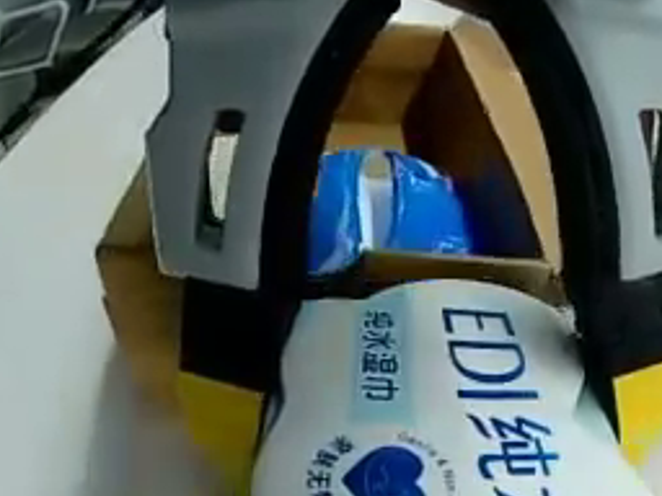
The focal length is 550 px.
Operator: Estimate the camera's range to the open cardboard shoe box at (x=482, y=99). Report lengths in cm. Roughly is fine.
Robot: 28
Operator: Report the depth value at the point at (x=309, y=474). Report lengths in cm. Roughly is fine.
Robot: 9
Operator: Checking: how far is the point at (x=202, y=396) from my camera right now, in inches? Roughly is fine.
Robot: 5
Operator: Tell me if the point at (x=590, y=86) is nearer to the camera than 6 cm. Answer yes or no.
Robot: No.
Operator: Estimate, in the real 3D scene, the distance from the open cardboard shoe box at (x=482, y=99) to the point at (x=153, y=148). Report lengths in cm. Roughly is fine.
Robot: 22
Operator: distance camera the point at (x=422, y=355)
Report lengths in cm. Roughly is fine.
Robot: 11
